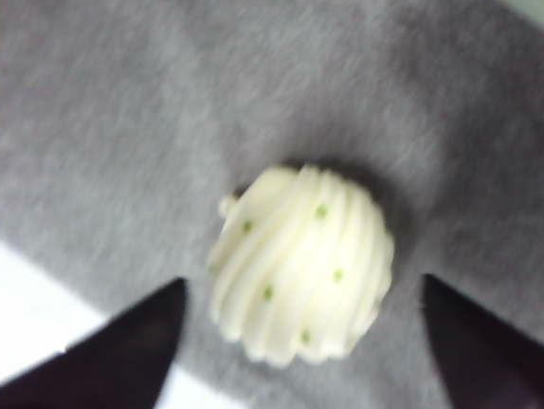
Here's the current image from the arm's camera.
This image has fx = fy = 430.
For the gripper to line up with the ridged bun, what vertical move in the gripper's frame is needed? 0.014 m up
